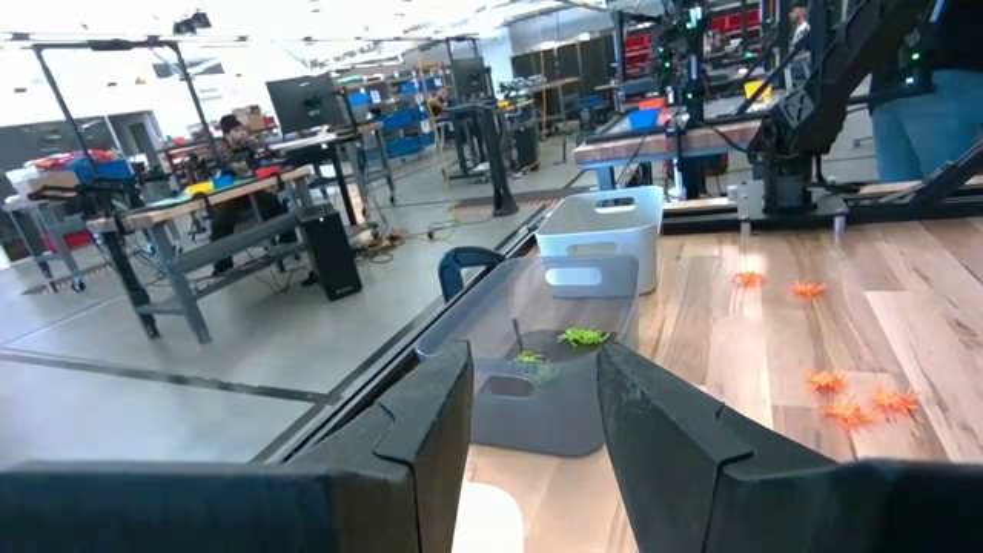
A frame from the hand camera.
1. how much do we shift the wrist sideways to center the fingers on the green spider at column 581, row 337
A) 7 cm left B) 7 cm right
B
2. Looking down the gripper's axis, how far ahead of the tips is the green spider at column 581, row 337?
A) 34 cm B) 20 cm
A
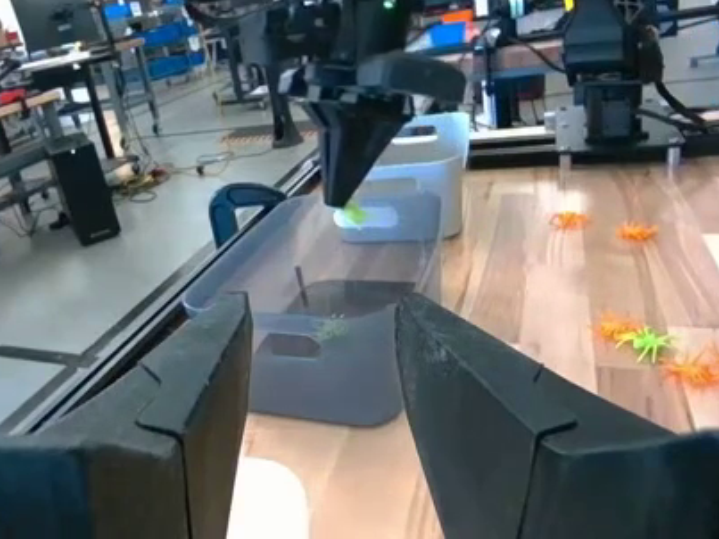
3. how much do we shift the wrist sideways to center the fingers on the green spider at column 648, row 341
A) 23 cm right B) 23 cm left
A
4. Looking down the gripper's axis, how far ahead of the tips is the green spider at column 648, row 341?
A) 22 cm B) 102 cm C) 48 cm D) 217 cm
A
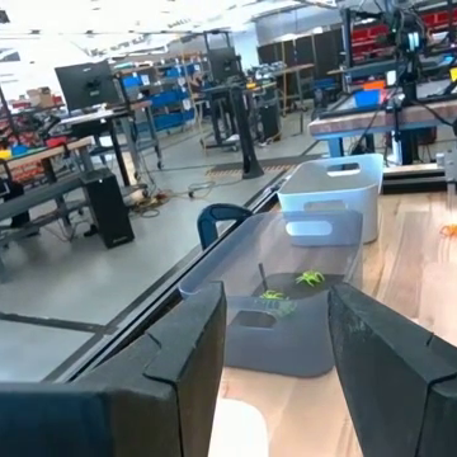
5. how much do we shift the wrist sideways to center the fingers on the green spider at column 312, row 278
A) 7 cm left B) 7 cm right
B
6. Looking down the gripper's axis, how far ahead of the tips is the green spider at column 312, row 278?
A) 125 cm B) 66 cm C) 34 cm
C
